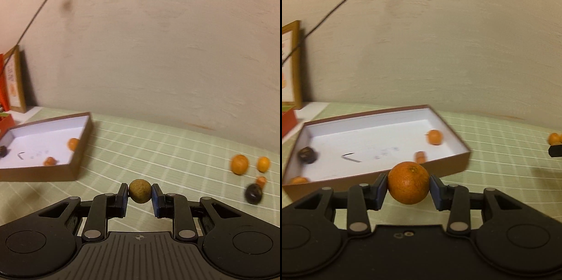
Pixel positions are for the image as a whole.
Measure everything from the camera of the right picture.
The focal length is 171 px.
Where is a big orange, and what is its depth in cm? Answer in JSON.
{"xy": [408, 183], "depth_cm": 13.0}
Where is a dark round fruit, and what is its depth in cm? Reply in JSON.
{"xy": [308, 155], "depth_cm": 29.7}
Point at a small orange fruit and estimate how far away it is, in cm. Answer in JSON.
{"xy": [435, 136], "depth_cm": 34.9}
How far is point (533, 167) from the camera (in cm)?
29.4
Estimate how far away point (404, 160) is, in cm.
32.0
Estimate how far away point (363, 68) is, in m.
0.500
